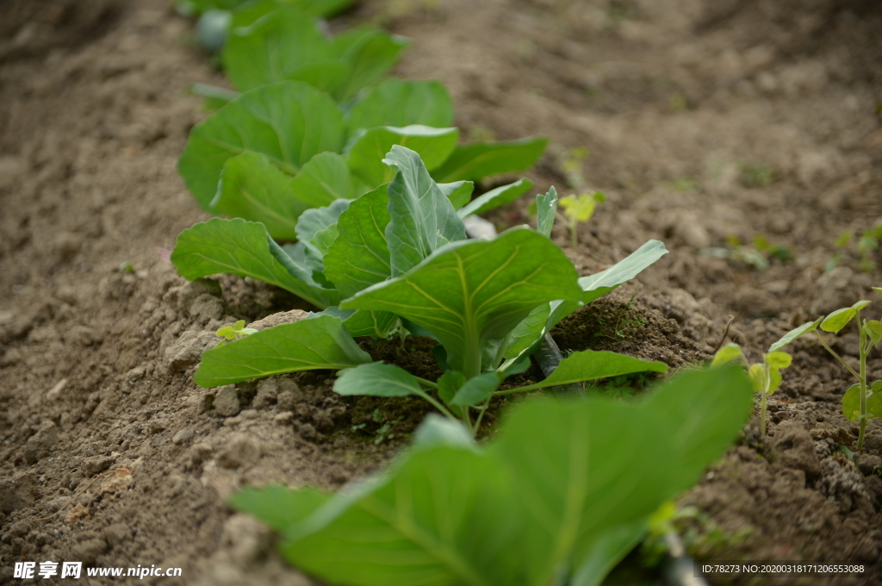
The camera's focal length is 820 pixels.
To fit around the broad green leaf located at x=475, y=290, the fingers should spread 79 millimetres.
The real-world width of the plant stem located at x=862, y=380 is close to 3 millimetres.
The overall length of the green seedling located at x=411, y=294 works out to 210 millimetres.
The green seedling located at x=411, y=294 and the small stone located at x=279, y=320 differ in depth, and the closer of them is the green seedling.
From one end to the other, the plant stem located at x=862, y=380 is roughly 62 millimetres.
